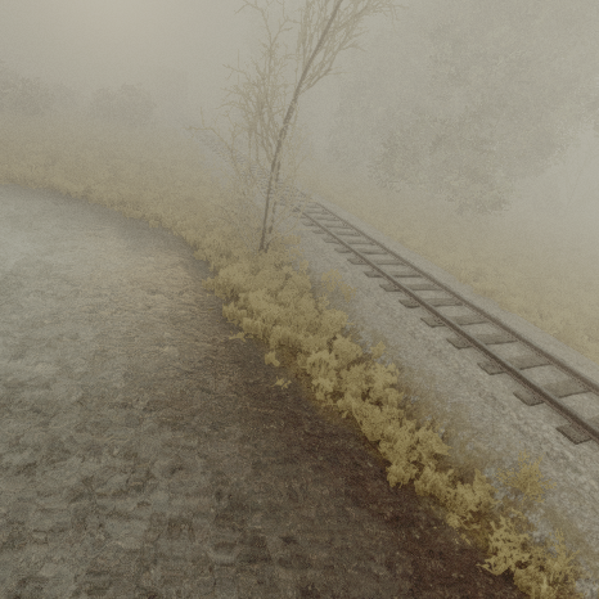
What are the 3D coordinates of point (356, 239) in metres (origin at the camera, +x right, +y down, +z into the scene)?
(2.21, -2.24, 15.38)

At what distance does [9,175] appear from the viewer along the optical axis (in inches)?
676

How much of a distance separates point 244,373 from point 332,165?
104 feet

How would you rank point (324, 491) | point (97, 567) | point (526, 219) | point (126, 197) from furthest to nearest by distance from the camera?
point (526, 219)
point (126, 197)
point (324, 491)
point (97, 567)

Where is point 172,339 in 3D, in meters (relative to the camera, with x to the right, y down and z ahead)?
(-2.62, 0.86, 8.98)

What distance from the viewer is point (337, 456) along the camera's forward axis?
6527 millimetres

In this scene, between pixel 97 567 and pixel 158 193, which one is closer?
pixel 97 567

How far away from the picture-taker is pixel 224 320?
9.97 meters

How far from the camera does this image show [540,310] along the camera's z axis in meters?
13.0

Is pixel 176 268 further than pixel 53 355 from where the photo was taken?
Yes

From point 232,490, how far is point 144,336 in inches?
171

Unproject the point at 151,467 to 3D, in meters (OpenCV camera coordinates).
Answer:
(-2.07, 2.38, 6.01)

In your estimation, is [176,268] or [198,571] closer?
[198,571]

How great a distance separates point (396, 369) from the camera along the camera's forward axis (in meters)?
7.86

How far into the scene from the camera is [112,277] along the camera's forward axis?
11.3m

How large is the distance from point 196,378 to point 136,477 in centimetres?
230

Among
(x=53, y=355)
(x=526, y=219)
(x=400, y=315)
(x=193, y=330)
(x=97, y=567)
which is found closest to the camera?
(x=97, y=567)

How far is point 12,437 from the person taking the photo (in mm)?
6229

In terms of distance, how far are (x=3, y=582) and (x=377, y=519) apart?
4.26 m

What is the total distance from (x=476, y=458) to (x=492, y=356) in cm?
288

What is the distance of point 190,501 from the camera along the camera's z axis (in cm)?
557

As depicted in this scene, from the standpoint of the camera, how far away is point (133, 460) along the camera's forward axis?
6.08 metres
